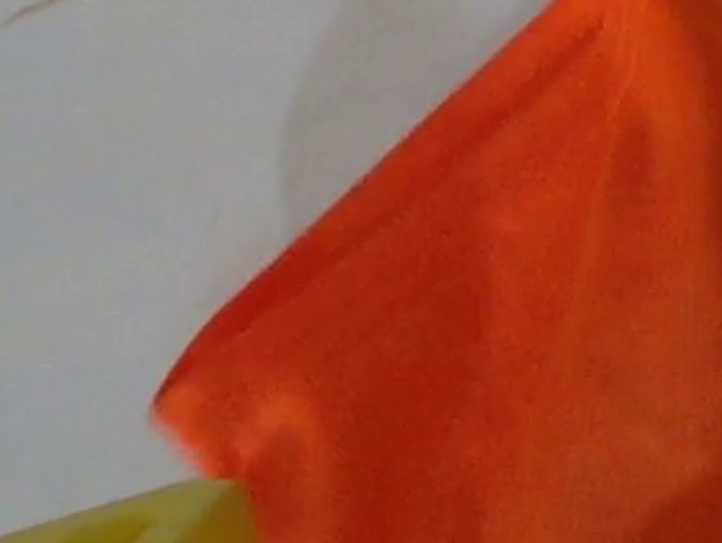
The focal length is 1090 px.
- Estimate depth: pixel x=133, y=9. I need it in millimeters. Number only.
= 257
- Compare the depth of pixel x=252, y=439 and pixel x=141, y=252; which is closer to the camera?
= pixel x=252, y=439
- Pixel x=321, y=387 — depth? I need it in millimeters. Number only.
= 220
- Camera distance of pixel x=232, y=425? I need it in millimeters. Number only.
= 227
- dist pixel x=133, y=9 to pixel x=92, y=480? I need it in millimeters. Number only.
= 111
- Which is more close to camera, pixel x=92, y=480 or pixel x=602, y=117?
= pixel x=602, y=117
